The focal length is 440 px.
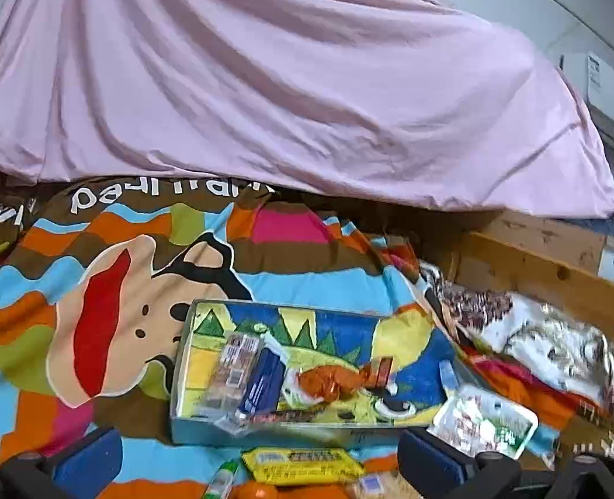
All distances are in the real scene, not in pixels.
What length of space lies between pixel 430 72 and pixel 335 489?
32.80 inches

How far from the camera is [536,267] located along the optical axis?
2.427 ft

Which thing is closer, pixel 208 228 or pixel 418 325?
pixel 418 325

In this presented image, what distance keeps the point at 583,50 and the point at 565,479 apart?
2.148 m

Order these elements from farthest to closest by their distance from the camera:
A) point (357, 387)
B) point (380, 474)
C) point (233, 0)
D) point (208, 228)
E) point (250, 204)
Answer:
point (233, 0)
point (250, 204)
point (208, 228)
point (357, 387)
point (380, 474)

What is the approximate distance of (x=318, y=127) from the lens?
0.859 metres

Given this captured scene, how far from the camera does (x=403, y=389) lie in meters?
0.524

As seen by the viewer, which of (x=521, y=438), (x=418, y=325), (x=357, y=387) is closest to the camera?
(x=521, y=438)

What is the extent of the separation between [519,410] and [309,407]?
0.232 meters

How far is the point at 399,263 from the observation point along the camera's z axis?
842mm

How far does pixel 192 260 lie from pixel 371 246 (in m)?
0.351

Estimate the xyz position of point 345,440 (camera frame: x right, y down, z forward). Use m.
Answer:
(0.041, 0.185, 0.395)

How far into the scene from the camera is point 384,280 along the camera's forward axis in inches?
30.09

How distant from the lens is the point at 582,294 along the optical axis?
0.629m

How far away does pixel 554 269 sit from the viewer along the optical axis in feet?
2.277

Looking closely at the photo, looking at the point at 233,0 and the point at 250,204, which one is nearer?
the point at 250,204

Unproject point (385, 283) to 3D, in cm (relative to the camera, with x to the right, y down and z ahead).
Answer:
(13.9, 5.7, 76.0)

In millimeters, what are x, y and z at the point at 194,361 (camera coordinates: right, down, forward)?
(-138, 136, 503)

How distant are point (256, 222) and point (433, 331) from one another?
356 millimetres

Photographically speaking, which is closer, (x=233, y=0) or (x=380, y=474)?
(x=380, y=474)

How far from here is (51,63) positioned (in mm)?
824

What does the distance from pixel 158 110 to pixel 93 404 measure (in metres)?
0.685

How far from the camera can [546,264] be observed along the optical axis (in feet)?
2.339
